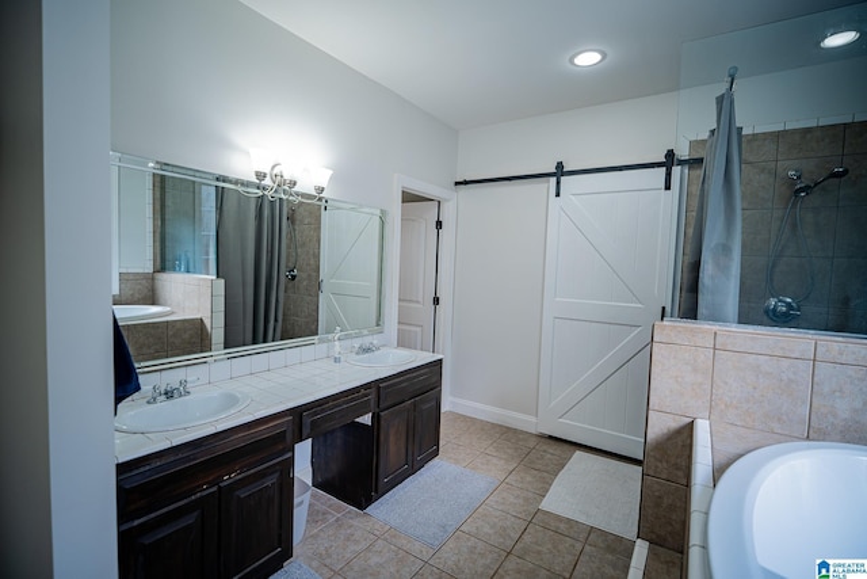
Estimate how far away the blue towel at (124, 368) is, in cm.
119.4
